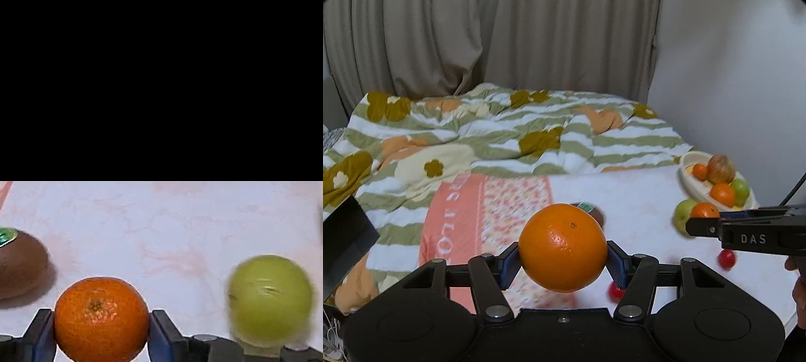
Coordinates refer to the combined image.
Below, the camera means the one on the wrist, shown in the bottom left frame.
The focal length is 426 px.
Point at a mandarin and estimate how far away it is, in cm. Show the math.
Position in the image: (100, 331)
Endpoints: (54, 324), (149, 324)
Span in pixels = 149 - 54 = 95 px
True span ≈ 2.9 cm
Distance = focal length × true span / span in pixels = 426 × 2.9 / 95 = 13.0 cm
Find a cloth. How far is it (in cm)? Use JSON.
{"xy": [177, 221], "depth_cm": 31.6}
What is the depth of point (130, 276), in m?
0.289
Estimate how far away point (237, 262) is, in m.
0.284
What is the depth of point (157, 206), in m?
0.331
